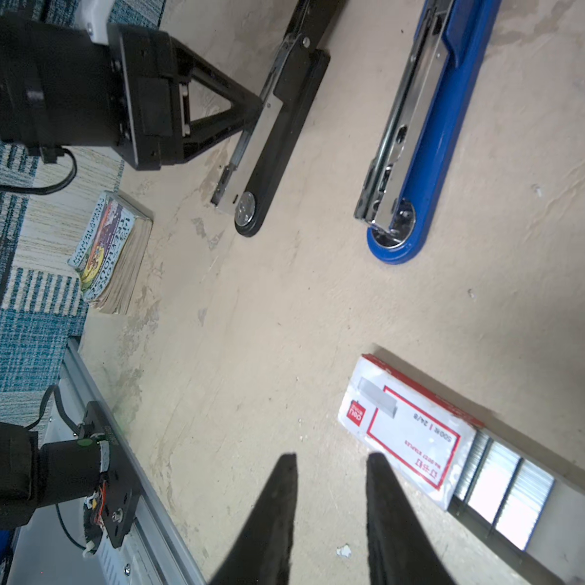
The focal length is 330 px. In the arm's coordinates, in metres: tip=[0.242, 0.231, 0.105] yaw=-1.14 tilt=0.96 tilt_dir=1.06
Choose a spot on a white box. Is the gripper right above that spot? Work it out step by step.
White box: pixel (406, 423)
Going straight down, the gripper lands at: (437, 439)
Error right in the image ~ -0.016 m
Error up in the image ~ 0.006 m
Image right, in the arm's axes = (cos(yaw), sin(yaw)) = (cos(-1.14), sin(-1.14)) = (0.418, -0.909)
Image up, in the arm's axes = (-sin(yaw), cos(yaw)) = (0.909, 0.418)
Move = error right * image right + error up * image up = -0.016 * (0.418, -0.909) + 0.006 * (0.909, 0.418) = (-0.001, 0.017) m
Target = tip + move = (0.242, 0.231) + (-0.001, 0.017) = (0.241, 0.248) m
Distance to move = sqrt((-0.001)**2 + 0.017**2) = 0.017 m
Lined up (within 0.02 m)? 0.017 < 0.02, so yes
